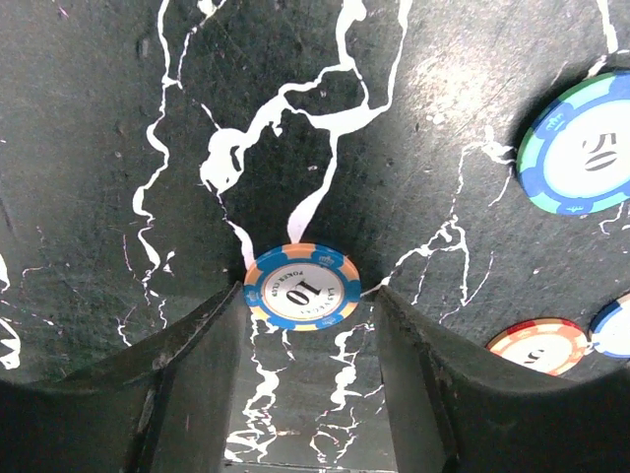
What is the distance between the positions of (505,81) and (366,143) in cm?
3.7

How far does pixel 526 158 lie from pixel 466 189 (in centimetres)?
1.8

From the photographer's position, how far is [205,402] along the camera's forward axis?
0.314 ft

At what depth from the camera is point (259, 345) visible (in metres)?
0.167

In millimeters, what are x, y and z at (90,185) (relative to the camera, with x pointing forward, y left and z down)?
(120, 64, -14)

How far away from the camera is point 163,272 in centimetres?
14.2

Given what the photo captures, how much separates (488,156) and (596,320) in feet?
0.296

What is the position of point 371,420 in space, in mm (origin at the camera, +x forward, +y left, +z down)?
(206, -28, 89)

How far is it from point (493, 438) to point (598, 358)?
0.160 meters

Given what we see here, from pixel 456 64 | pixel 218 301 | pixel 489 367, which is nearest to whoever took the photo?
pixel 489 367

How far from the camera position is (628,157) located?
0.360ft

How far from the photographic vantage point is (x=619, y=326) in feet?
0.523

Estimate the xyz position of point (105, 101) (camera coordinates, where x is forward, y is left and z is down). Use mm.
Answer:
(105, 52, -34)

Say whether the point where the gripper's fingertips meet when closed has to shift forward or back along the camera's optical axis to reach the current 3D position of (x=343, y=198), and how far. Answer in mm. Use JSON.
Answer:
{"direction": "back", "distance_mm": 25}

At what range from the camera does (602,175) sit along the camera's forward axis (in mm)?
113

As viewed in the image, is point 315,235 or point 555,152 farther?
point 315,235

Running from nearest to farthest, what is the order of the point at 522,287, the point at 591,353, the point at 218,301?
the point at 218,301 < the point at 522,287 < the point at 591,353

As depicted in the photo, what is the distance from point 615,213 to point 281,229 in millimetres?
103

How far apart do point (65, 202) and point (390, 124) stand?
0.095 meters

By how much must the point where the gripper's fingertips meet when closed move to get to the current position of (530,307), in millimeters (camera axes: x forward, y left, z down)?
(7, -82, 7)

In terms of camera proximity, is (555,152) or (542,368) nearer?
(555,152)

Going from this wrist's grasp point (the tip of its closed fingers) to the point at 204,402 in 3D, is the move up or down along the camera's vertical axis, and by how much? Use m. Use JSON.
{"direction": "down", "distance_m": 0.018}

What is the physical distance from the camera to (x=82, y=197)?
4.83 inches

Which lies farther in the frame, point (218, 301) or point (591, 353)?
point (591, 353)

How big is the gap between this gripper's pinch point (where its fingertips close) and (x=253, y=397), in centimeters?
7.3

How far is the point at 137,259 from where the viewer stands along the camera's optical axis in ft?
0.453

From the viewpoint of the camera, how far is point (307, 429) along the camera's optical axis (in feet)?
0.689
